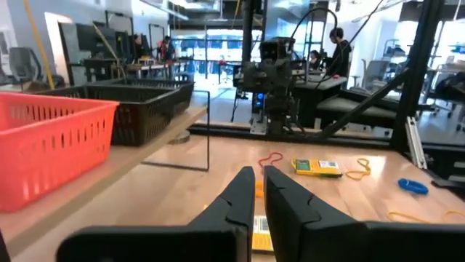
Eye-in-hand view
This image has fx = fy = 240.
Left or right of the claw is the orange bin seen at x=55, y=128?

left

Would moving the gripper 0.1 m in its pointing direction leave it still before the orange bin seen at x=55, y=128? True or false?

false

